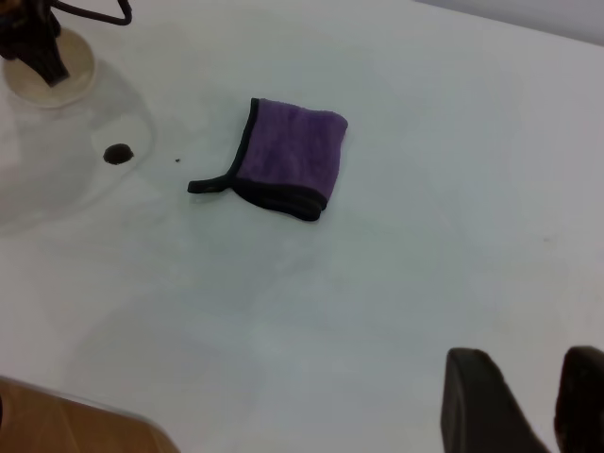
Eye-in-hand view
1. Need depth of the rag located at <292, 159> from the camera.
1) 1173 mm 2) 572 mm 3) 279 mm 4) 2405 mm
2
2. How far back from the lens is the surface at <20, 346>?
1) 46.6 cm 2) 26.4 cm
1
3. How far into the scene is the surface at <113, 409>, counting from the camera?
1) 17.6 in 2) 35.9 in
1
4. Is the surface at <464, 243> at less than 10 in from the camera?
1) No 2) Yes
1
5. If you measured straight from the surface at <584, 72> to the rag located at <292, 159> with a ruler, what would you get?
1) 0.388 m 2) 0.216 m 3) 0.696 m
1
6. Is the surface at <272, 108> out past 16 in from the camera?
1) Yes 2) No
1
